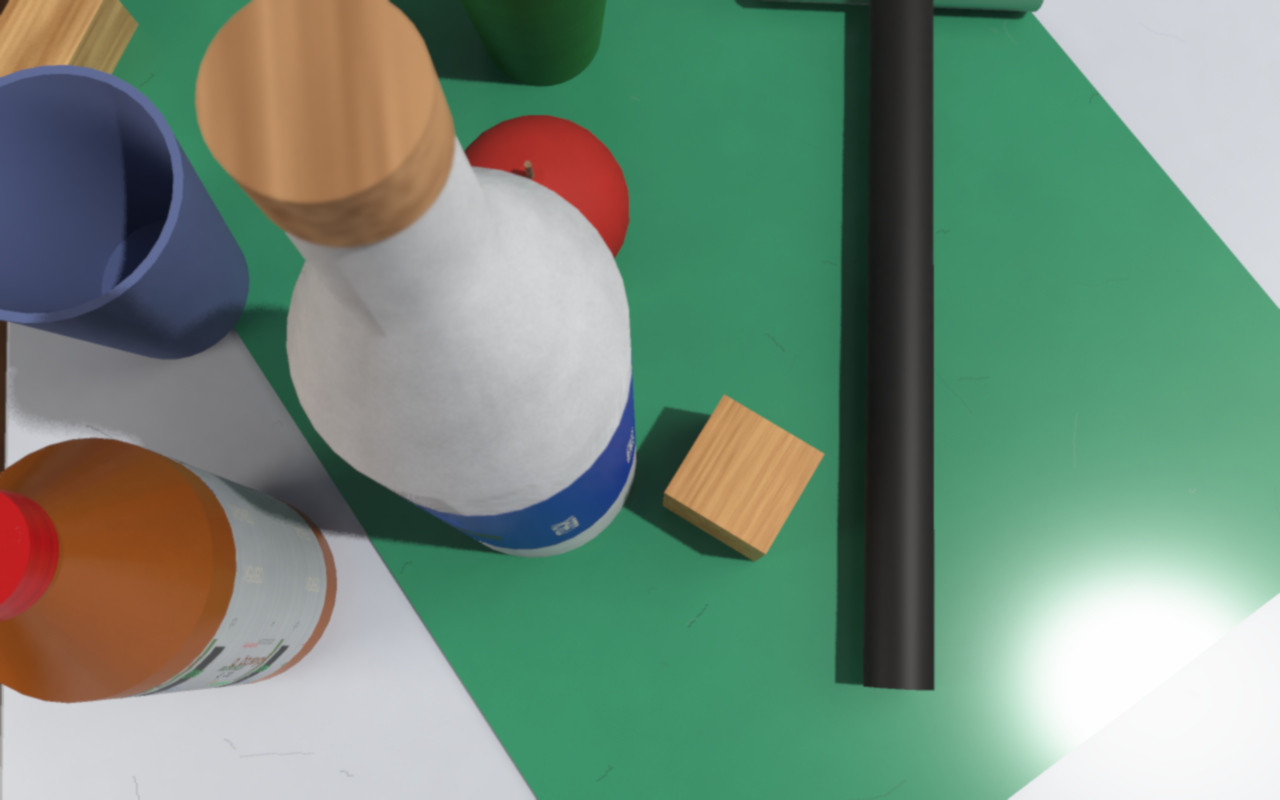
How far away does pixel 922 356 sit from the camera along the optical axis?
0.425 meters

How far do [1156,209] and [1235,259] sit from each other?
0.116 ft

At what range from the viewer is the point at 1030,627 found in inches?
16.90

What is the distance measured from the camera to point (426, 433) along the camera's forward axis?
232mm

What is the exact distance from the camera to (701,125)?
0.469 m

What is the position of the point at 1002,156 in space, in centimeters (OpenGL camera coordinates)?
(14.3, 9.6, -46.6)

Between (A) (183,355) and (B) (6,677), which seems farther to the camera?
(A) (183,355)

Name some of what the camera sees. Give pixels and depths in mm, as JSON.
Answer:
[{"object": "bottle", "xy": [426, 280], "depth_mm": 183}]

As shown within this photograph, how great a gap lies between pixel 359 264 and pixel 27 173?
289mm

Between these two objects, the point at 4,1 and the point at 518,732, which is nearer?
the point at 518,732

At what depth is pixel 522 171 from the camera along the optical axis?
1.313ft

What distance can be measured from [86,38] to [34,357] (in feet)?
0.407

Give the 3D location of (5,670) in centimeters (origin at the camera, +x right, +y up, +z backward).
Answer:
(-16.0, -6.8, -29.6)

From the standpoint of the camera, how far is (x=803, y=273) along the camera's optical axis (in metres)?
0.456

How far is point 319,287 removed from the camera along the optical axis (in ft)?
0.710

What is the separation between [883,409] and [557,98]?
0.180 metres

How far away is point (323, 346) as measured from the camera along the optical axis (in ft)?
0.742

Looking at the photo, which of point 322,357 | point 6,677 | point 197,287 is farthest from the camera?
point 197,287
